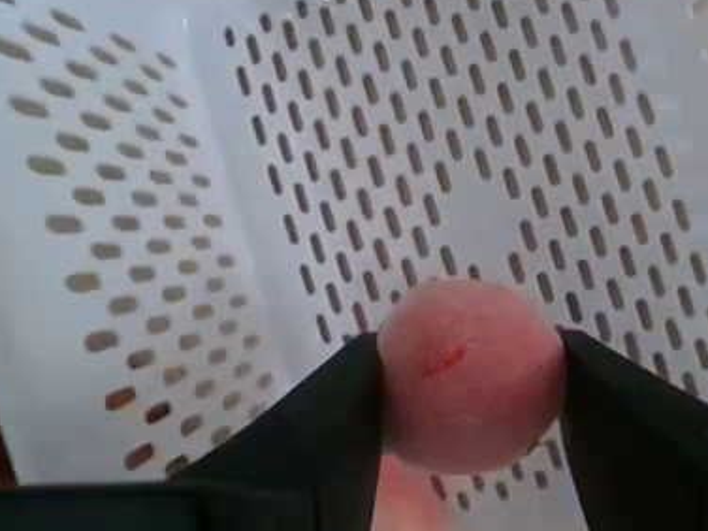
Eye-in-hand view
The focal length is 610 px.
Operator: Give me the depth of the pink fruit @ (467, 375).
Robot: I'd estimate 9.1cm.
Operator: Who's farther from the camera here, the point at (72, 309) or the point at (266, 418)?
Robot: The point at (72, 309) is farther.
Operator: Of the point at (110, 390) and the point at (484, 524), is the latter farther from the camera?
Robot: yep
Operator: Calculate the distance from the pink fruit @ (467, 375) to the point at (72, 309).
Robot: Approximately 6.9cm.
Operator: Can you tell how far the point at (439, 176) is from the camera?
Robot: Somewhere near 16.3cm.
Operator: what depth is the point at (516, 134) at
Robot: It's 15.6cm away.
Operator: How far does the camera sit from the point at (573, 128)?
Robot: Depth: 15.2cm.
